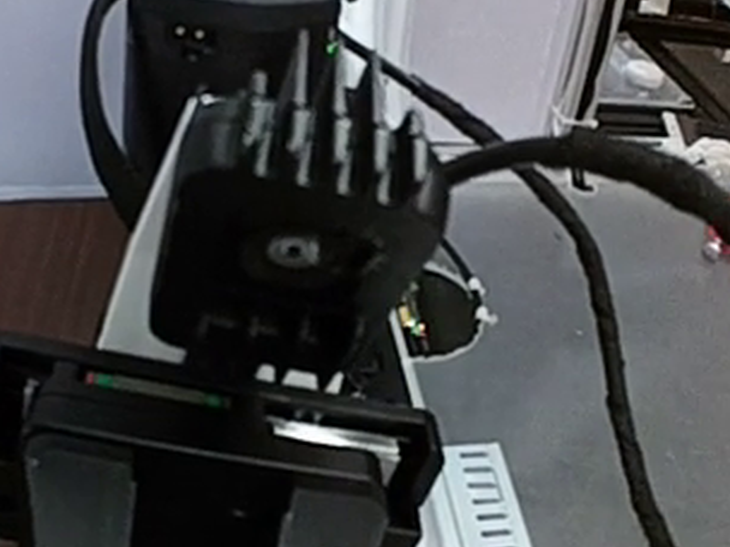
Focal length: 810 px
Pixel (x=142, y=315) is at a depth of 16 cm.
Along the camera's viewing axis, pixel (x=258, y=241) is 10 cm out.
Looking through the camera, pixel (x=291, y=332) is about 12 cm away.
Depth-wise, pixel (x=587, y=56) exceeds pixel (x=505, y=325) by 12 cm.
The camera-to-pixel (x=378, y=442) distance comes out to 17 cm.
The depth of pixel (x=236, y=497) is 15 cm.
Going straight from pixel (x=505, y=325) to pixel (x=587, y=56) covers 27 cm.
